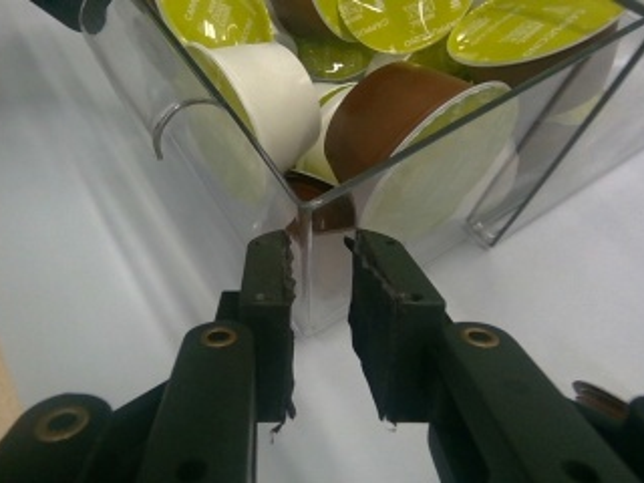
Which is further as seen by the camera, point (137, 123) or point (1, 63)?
point (1, 63)

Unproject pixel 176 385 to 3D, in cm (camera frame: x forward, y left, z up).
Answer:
(5.9, 2.0, -2.0)

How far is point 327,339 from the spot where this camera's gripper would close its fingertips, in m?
0.073

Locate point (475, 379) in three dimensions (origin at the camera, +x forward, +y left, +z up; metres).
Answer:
(0.063, -0.021, -0.019)

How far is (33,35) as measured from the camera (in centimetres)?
27.0

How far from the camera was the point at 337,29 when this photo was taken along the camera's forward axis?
6.56 inches

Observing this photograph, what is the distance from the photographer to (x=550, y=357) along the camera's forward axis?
178 millimetres

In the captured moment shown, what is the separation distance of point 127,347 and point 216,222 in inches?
2.65

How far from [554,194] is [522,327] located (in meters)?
0.070

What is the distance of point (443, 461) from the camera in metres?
0.068

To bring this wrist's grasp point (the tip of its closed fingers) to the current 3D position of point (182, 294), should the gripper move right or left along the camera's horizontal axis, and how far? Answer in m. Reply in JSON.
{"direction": "left", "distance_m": 0.059}

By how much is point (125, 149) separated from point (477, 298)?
7.36 inches

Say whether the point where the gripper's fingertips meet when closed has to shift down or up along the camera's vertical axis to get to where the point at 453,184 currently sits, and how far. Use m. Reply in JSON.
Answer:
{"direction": "up", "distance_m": 0.020}

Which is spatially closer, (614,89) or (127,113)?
(614,89)

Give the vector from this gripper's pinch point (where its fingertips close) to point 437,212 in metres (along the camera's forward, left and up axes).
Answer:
(0.018, -0.035, 0.015)

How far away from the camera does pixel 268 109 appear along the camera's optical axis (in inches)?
4.42

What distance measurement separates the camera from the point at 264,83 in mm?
113

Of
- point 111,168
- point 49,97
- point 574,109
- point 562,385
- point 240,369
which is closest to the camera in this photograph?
point 240,369

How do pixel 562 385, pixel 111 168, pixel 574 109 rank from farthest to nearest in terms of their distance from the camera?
pixel 111 168
pixel 562 385
pixel 574 109

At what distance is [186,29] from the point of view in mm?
142

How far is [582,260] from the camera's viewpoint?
7.84 inches

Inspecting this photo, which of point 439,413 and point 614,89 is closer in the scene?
point 439,413

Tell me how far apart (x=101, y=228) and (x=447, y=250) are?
15.9 cm

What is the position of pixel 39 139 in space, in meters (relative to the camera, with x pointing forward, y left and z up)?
(0.226, 0.155, 0.056)

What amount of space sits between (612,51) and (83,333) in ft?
0.658

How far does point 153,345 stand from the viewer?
6.83 inches
